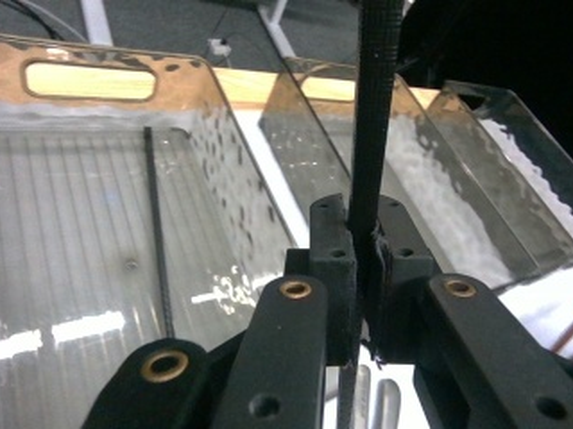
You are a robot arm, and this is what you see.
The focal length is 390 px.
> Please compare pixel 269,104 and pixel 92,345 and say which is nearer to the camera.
pixel 92,345
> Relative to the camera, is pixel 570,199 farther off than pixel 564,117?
no
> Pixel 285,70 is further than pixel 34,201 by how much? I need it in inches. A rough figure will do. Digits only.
3
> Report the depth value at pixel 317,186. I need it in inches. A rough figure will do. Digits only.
13
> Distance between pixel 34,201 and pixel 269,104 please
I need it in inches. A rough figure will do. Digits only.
8
